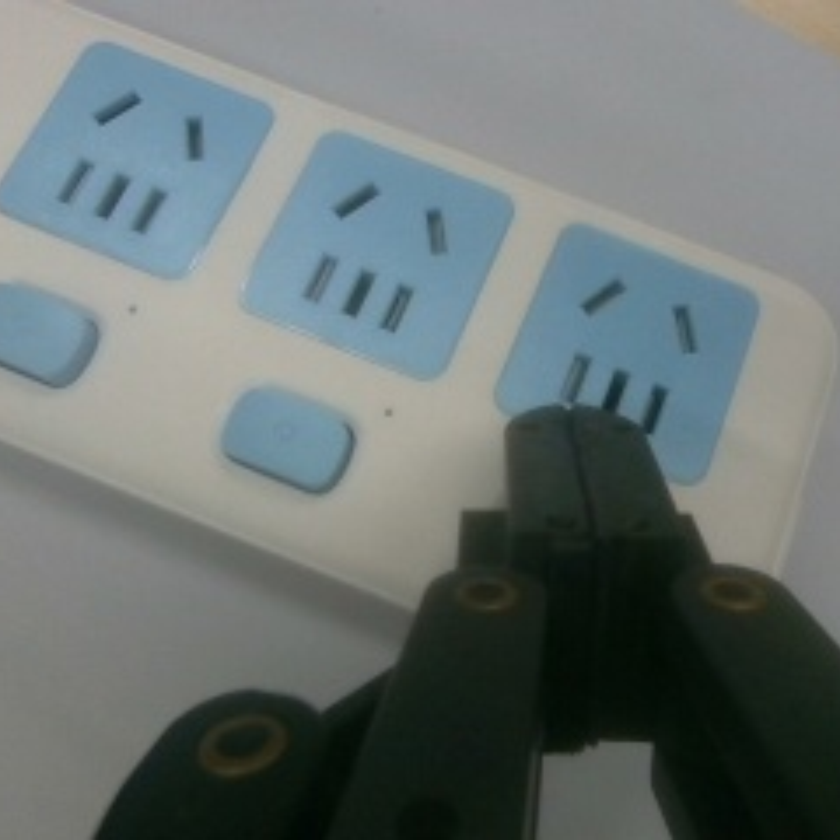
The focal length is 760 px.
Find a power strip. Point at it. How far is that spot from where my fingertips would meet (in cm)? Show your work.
Where the fingertips would meet: at (559, 464), depth ≈ 11.2 cm
Power strip: at (229, 295), depth ≈ 11.7 cm
Forward = object depth − fingertip depth = 11.7 − 11.2 = 0.5 cm
Right of the fingertips ≈ -5.0 cm
Down from the fingertips ≈ -2.6 cm
Total distance = √(forward² + right² + down²) = √(0.5² + (-5.0)² + (-2.6)²) = 5.7 cm
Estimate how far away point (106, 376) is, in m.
0.11
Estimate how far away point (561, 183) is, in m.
0.16
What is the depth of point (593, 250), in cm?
12.3
